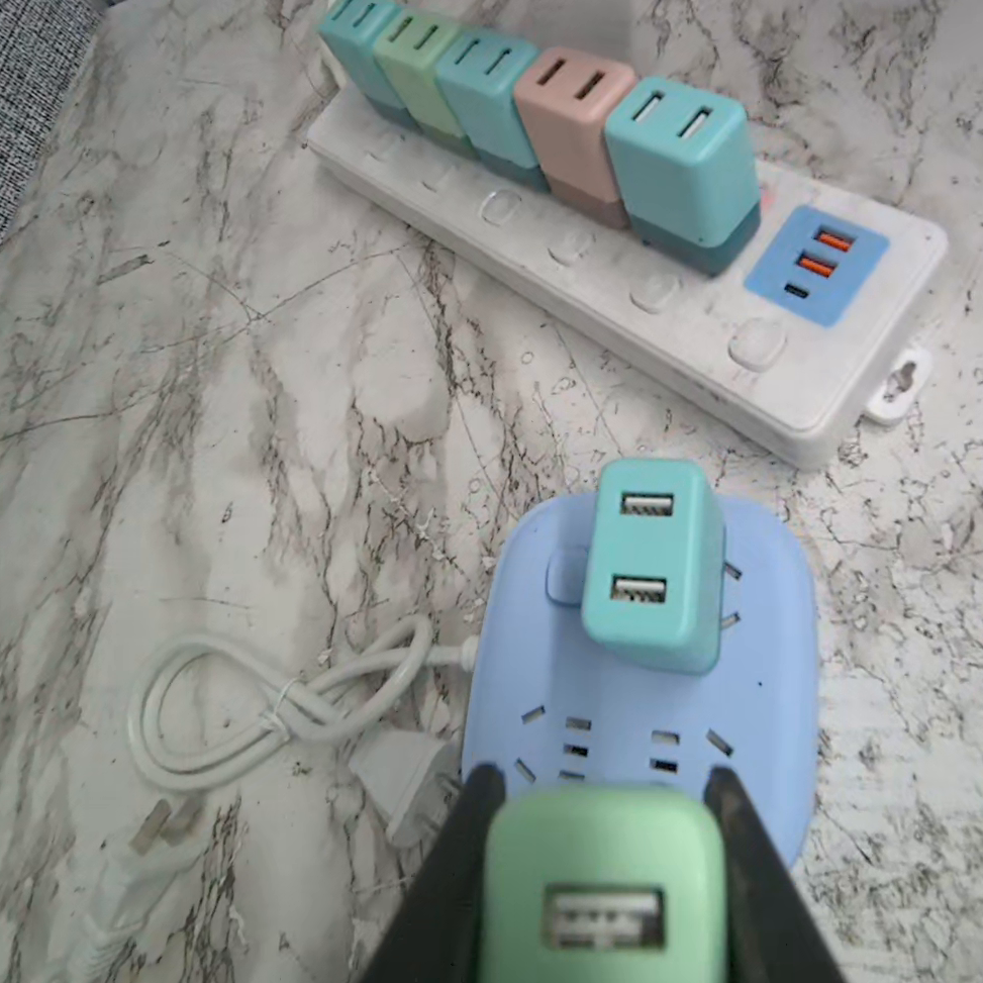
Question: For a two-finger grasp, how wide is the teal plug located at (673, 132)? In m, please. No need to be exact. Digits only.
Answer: 0.04

